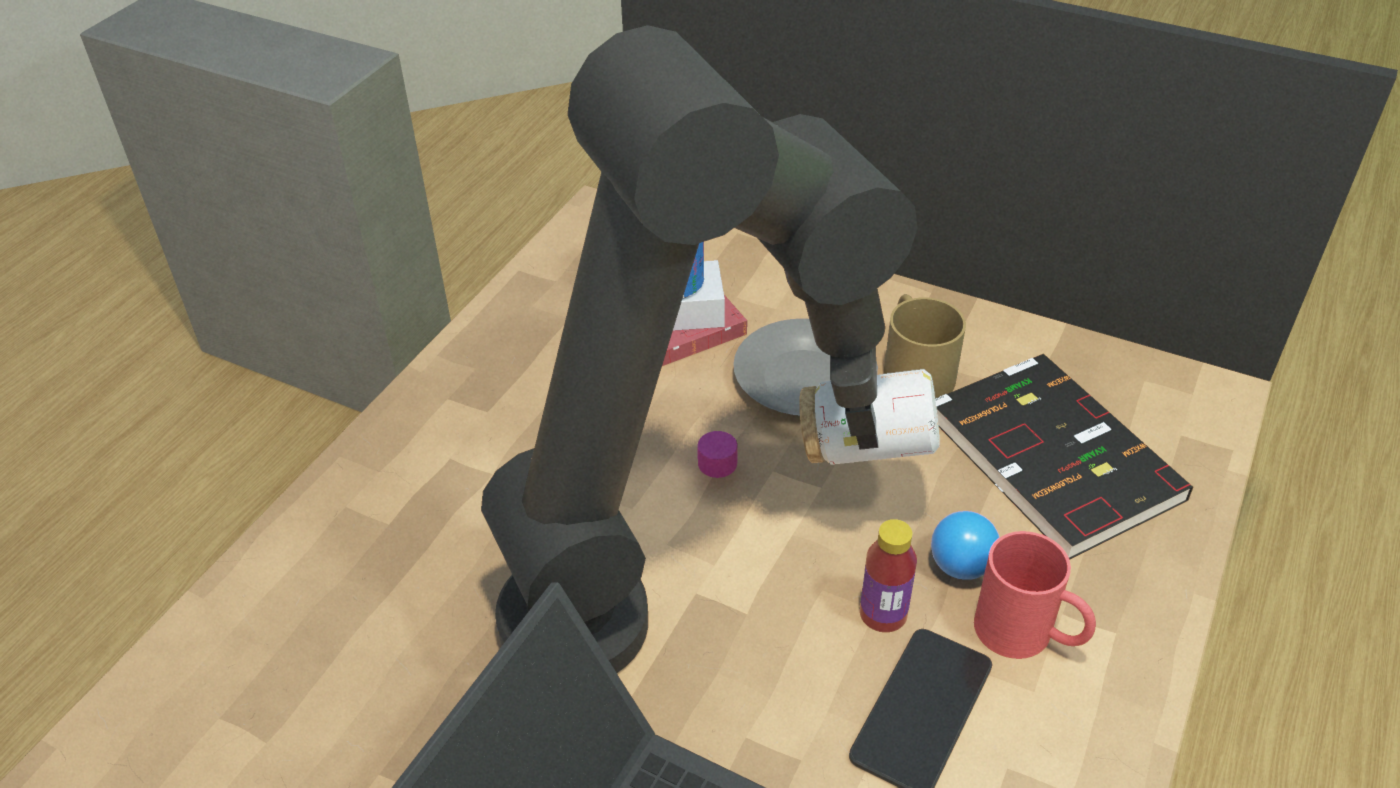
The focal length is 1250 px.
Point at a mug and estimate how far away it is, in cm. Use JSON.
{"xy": [926, 329], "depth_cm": 144.8}
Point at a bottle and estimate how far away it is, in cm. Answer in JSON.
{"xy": [888, 578], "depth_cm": 113.9}
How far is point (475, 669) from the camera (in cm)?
117.1
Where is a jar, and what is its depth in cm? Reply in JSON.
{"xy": [894, 420], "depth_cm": 116.4}
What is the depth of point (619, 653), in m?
1.145
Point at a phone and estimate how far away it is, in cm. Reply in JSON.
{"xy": [921, 711], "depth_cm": 112.4}
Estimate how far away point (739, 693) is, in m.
1.149
